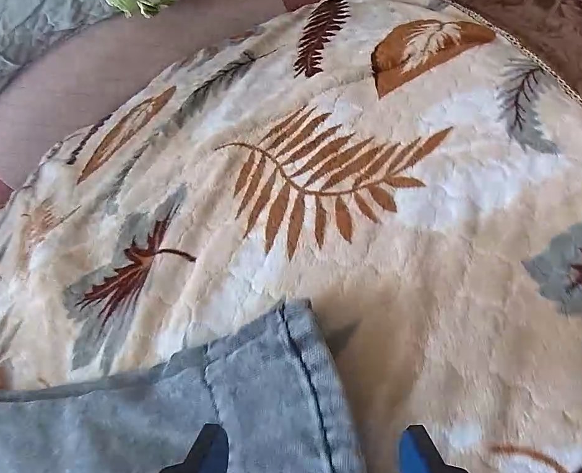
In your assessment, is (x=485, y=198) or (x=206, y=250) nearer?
(x=485, y=198)

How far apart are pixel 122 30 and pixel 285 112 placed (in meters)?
0.388

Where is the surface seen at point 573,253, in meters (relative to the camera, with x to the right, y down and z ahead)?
(0.148, 0.000, 0.162)

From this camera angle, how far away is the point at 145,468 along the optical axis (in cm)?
17.7

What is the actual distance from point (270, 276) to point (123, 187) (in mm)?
226

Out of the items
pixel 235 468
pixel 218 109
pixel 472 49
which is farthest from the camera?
pixel 218 109

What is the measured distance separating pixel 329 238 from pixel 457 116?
137 mm

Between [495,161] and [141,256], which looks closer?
[495,161]

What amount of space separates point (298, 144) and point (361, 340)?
0.559 ft

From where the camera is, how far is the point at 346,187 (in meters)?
0.252

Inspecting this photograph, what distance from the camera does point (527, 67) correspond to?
26.0cm

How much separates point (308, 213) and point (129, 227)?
177 mm

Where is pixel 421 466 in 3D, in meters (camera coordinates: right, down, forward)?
(0.034, 0.058, 0.080)

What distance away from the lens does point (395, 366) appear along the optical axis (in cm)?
16.8

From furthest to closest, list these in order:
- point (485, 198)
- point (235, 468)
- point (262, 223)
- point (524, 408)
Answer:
1. point (262, 223)
2. point (485, 198)
3. point (235, 468)
4. point (524, 408)

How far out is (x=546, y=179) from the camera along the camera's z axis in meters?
0.195

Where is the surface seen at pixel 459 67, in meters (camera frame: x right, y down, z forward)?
(0.138, -0.154, 0.286)

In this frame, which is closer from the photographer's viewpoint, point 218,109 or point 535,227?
point 535,227

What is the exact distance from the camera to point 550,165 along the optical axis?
0.199 meters

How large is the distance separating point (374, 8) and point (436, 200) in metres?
0.329

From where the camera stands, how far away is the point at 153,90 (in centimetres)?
52.2

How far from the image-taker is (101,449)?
194 millimetres

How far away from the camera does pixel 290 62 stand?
382 millimetres
